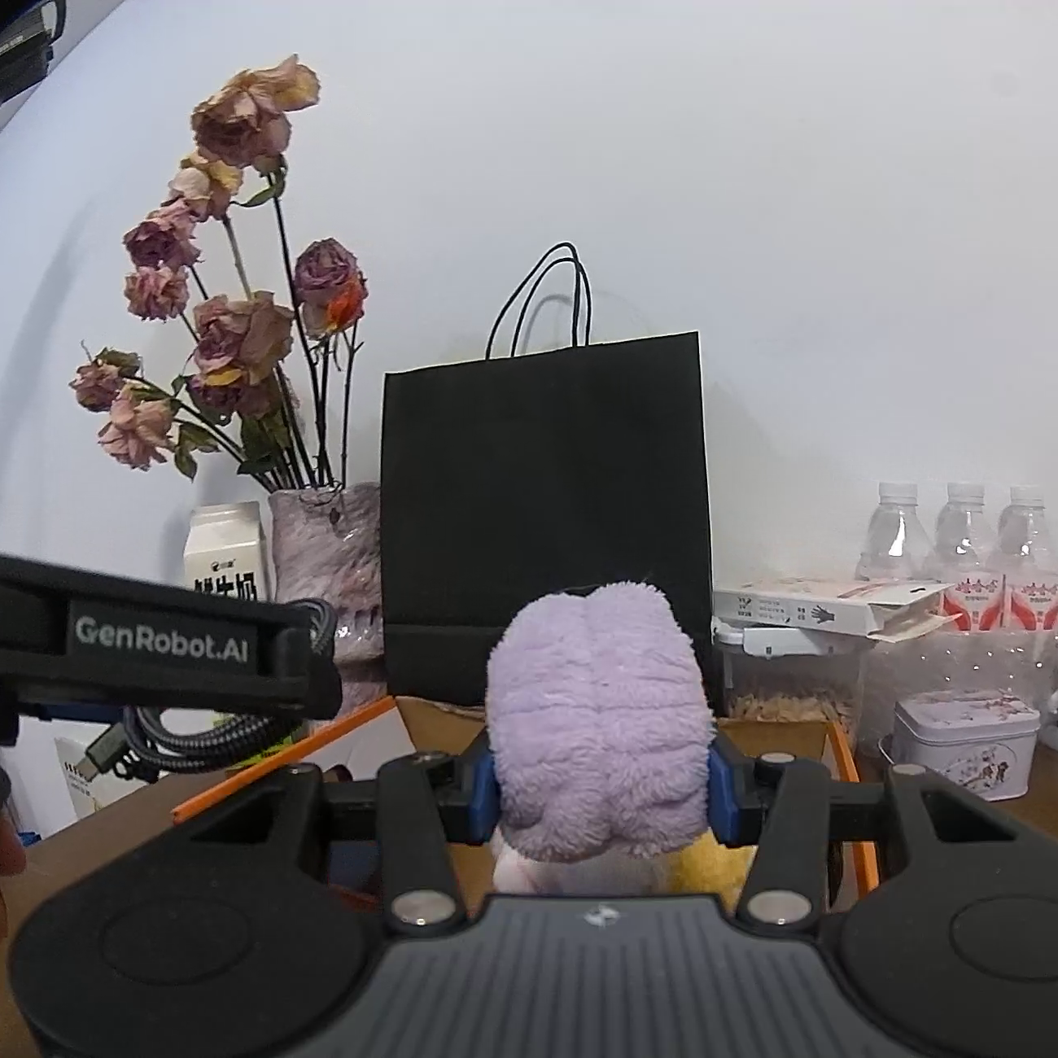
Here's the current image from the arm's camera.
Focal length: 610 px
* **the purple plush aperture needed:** 0.046m
